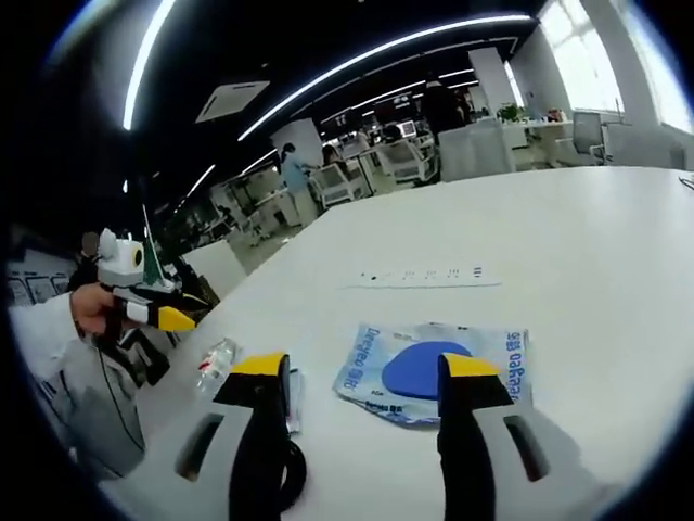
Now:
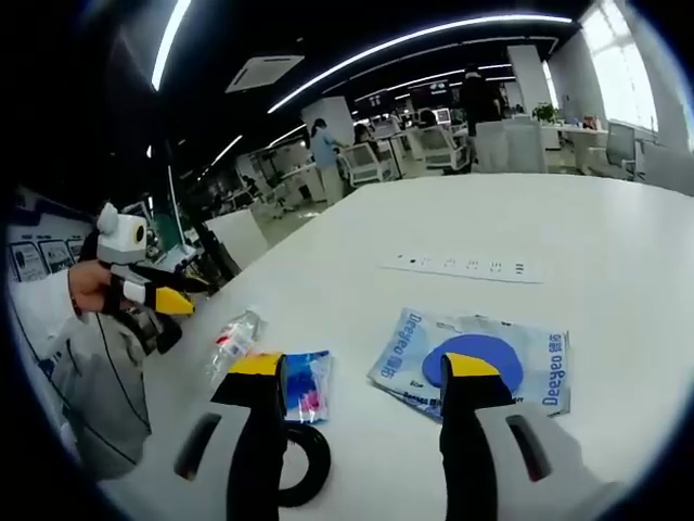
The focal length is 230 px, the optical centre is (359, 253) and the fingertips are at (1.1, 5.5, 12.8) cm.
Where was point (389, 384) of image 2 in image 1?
[352, 395]
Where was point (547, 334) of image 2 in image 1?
[504, 333]
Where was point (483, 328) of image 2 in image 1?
[439, 334]
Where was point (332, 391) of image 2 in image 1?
[303, 405]
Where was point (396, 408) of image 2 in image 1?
[360, 416]
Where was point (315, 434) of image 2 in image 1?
[291, 446]
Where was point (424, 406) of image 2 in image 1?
[385, 412]
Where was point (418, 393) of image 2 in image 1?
[378, 401]
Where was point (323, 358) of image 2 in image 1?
[293, 375]
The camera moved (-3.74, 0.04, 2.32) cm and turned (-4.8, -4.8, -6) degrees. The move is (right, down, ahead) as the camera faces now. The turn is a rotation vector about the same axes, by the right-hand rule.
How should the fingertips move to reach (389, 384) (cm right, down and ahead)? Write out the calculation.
In image 1: (352, 395)
Lens distortion: too large to triangulate
Estimated depth ~ 21.8 cm
Right of the camera ~ 3.3 cm
Down from the camera ~ 14.2 cm
Offset = (right, down, depth) - fingertips = (3.3, 14.2, 21.8) - (1.1, 5.5, 12.8) = (2.2, 8.7, 9.0) cm
Between the fingers? no
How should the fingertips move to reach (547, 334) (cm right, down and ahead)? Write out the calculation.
In image 1: (504, 333)
Lens distortion: too large to triangulate
Estimated depth ~ 17.7 cm
Right of the camera ~ 20.7 cm
Down from the camera ~ 8.9 cm
Offset = (right, down, depth) - fingertips = (20.7, 8.9, 17.7) - (1.1, 5.5, 12.8) = (19.6, 3.4, 4.9) cm
Between the fingers? no
